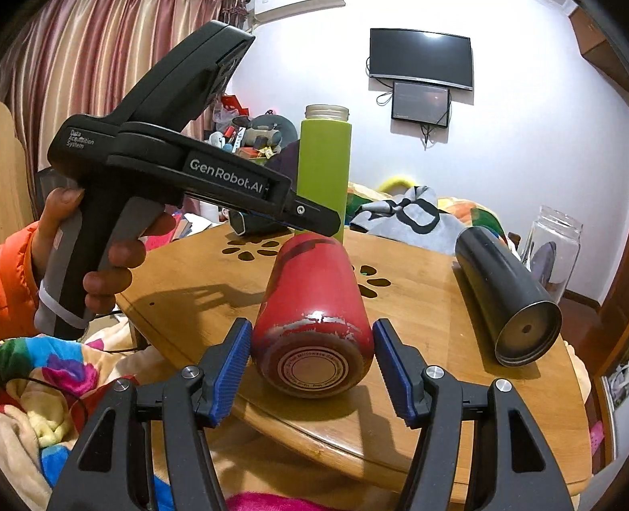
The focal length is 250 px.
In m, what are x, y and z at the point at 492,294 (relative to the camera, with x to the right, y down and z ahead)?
(0.150, 0.032, 0.168)

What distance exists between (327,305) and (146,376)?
0.302 meters

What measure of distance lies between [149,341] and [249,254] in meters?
0.168

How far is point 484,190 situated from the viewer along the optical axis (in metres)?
1.435

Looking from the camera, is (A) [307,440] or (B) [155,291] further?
(B) [155,291]

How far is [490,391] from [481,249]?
0.690ft

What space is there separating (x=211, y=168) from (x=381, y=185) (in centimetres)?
186.6

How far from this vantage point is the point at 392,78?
1362 mm

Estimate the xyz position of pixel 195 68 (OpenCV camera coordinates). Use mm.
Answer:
(-57, -92, 85)

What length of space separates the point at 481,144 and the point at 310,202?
1.815 meters

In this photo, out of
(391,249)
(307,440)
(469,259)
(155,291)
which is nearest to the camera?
(307,440)

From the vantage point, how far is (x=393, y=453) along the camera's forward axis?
9.0cm

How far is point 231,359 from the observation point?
0.083 m

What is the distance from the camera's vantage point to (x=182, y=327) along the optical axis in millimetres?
165

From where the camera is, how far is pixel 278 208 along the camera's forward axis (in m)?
0.108

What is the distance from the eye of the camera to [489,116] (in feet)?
3.925

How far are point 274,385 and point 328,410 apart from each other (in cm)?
3.4

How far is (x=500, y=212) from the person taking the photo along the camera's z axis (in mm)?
1422

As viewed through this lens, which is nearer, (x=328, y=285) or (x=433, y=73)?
(x=328, y=285)

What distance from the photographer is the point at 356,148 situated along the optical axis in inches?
69.78

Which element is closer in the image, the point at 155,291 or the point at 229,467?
the point at 229,467

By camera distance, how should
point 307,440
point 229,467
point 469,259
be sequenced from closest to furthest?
1. point 307,440
2. point 229,467
3. point 469,259

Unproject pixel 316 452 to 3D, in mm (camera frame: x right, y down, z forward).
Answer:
(2, 96, 93)
